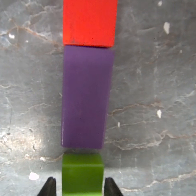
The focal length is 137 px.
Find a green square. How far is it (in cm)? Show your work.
Pixel: (81, 173)
Edge pixels: (61, 177), (103, 177)
Size in pixels = 103 - 61 = 42 px
True size: about 2.9 cm
Distance from the camera = focal length * true size / size in pixels = 137 * 2.9 / 42 = 9.5 cm
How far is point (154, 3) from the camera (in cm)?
8.9
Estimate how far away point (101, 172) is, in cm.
9.7
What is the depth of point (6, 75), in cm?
9.4
